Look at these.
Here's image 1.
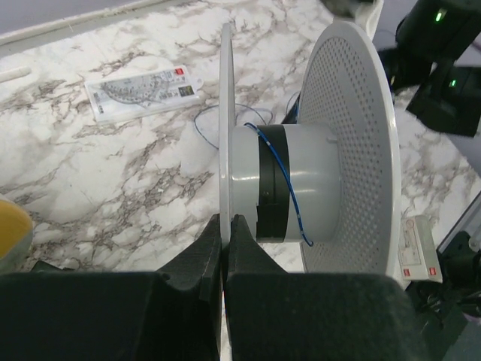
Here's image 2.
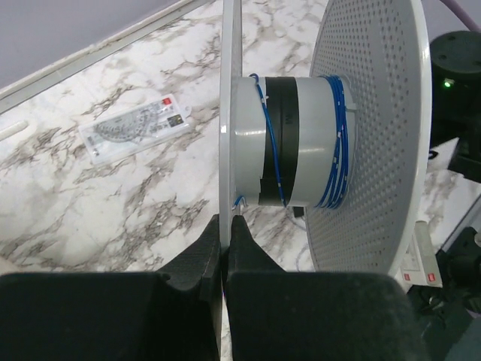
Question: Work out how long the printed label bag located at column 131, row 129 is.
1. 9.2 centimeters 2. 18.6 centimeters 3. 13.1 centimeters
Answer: 2

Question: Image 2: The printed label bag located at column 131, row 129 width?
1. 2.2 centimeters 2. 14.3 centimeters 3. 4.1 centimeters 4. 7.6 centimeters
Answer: 4

